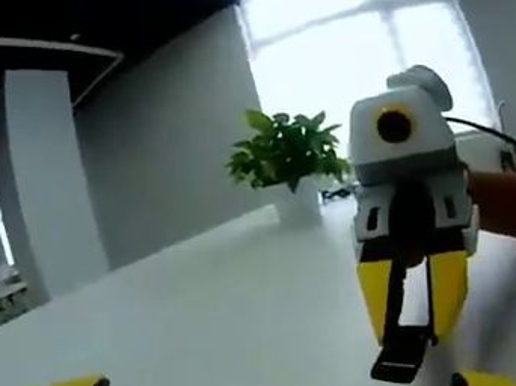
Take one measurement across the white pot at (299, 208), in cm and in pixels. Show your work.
Real size ≈ 13.1 cm
Edges: (277, 209), (319, 198)
Size in pixels = sqrt((319 - 277)^2 + (209 - 198)^2) = 43 px
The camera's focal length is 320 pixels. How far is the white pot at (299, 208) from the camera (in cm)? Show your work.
Depth = focal length * real size / size in pixels = 320 * 13.1 / 43 = 97.5 cm
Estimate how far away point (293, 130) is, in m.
0.915
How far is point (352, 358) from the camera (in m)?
0.225
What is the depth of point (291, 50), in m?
2.275
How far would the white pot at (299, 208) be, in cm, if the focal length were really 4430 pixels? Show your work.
Depth = focal length * real size / size in pixels = 4430 * 13.1 / 43 = 1349.6 cm
